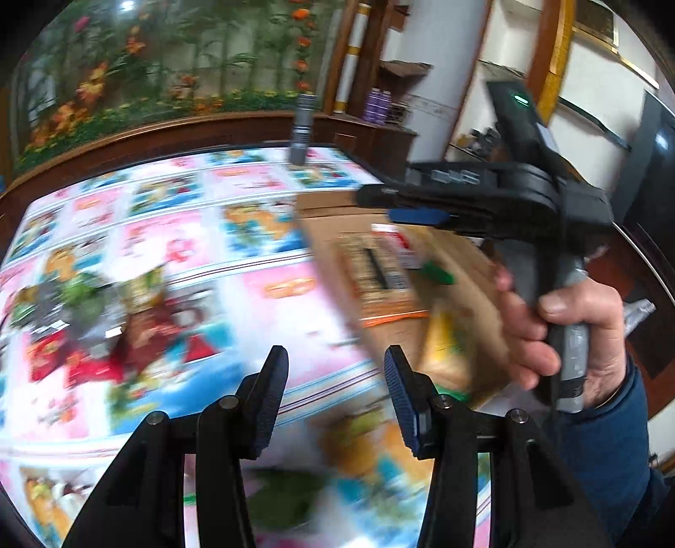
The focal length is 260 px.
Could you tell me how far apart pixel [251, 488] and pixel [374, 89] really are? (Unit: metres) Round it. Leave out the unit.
1.67
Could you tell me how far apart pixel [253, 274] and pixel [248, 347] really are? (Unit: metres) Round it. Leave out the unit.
0.08
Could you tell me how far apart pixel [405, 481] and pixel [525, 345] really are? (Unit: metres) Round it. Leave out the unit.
0.12
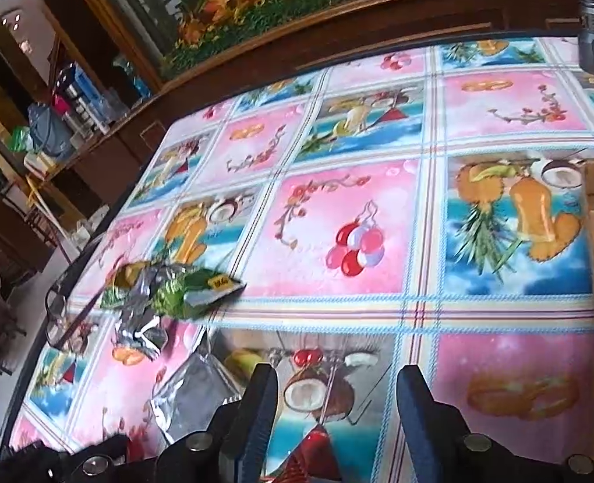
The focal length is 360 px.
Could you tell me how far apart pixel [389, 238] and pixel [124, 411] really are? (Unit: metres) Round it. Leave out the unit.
0.24
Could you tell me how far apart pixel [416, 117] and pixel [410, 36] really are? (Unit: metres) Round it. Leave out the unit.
0.88
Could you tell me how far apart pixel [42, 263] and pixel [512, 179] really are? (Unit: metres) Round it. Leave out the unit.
3.95
